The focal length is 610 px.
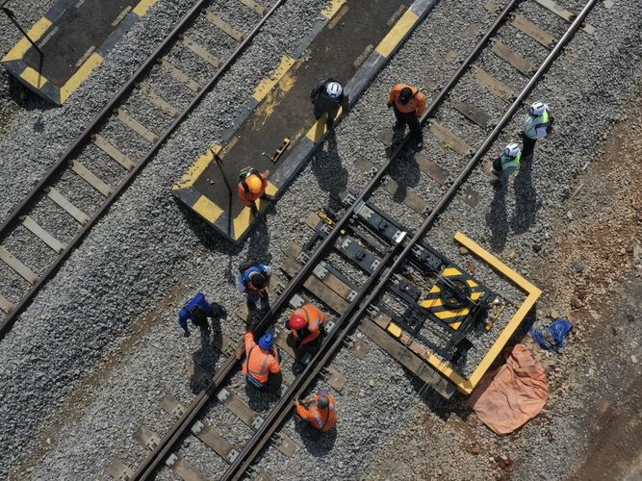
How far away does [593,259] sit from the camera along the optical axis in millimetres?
11191

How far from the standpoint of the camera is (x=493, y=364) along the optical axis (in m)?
10.9

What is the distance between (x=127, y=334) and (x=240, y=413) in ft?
8.30

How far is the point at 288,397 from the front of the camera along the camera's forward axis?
10.3 metres

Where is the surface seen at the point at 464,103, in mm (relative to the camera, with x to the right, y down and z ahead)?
(2642, -2526, 11153)

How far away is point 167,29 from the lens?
11.7 m

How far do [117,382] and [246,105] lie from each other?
5450 mm

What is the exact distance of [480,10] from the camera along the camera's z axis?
37.5ft

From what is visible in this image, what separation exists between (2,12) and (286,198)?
22.7 ft

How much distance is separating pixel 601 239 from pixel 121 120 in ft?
30.3

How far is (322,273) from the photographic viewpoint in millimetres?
10665

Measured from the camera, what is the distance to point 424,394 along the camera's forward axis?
10.5m

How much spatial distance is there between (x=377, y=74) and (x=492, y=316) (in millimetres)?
4901

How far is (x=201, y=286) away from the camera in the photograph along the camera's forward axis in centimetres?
1089

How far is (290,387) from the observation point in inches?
404

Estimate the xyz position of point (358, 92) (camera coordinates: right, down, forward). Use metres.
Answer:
(0.69, -2.72, 11.17)

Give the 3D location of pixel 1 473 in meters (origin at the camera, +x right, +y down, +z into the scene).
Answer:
(-5.46, 3.99, 10.45)

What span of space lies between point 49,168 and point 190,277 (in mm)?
3308
